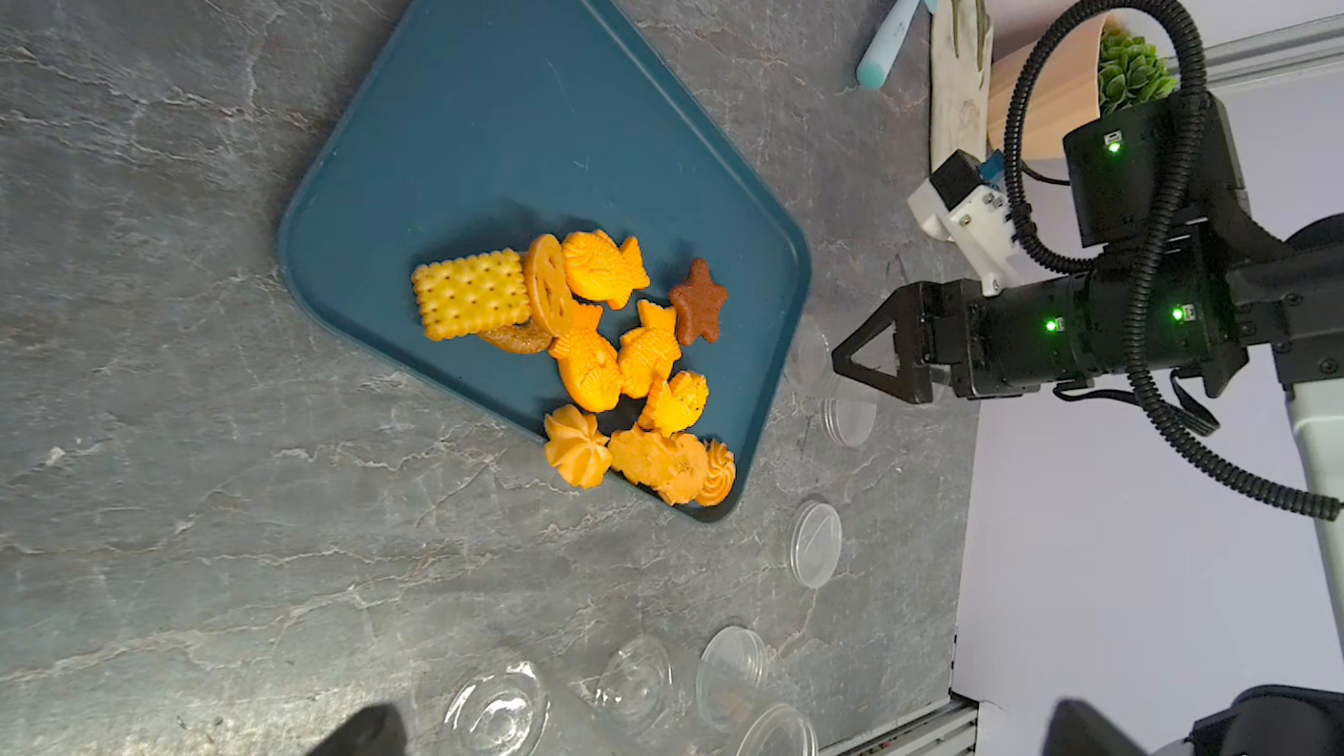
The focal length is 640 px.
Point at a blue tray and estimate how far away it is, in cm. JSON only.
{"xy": [519, 122], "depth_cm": 32.6}
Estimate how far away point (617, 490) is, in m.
0.382
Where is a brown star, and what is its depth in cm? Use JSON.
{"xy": [697, 297], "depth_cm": 39.6}
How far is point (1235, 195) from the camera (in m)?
0.280
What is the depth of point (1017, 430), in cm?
79.8
